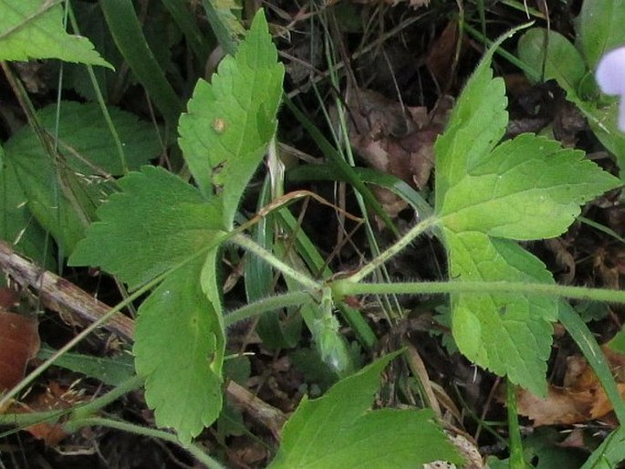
(1) How far is the plant stem located at [267, 306] located from the palmate leaf located at [190, 234]? I need it in mm.
Solution: 15
(2) Along the viewing direction, how far away is the spot at [34, 356]? I need it in mm.
Solution: 191
(3) For this image, determine the depth of the palmate leaf located at [190, 234]. I need it in mm.
Solution: 165
(4) Tell me the distance from the viewpoint to the brown dry leaf fragment located at [395, 140]. I need it in mm.
Solution: 204
(5) Which one is less deep in the scene, the green stem located at [276, 262] or the dry brown leaf located at [47, 404]?
Solution: green stem
(6) Say how far the brown dry leaf fragment located at [395, 140] is from the dry brown leaf located at [47, 404]. I need it in mm.
Solution: 71
